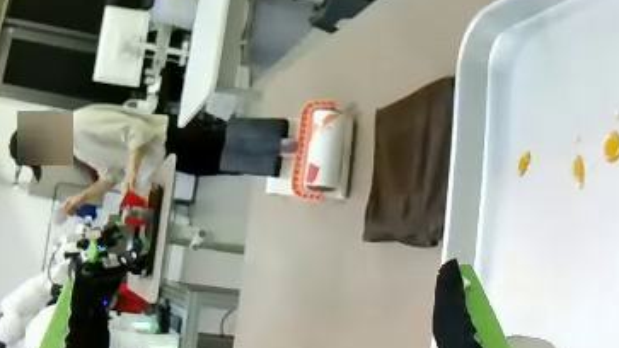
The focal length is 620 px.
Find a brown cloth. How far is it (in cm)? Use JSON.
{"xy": [404, 210], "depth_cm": 63.0}
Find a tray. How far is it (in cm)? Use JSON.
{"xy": [602, 62], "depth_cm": 40.6}
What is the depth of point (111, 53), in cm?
517.9
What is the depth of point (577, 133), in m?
0.421
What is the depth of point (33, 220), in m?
5.317
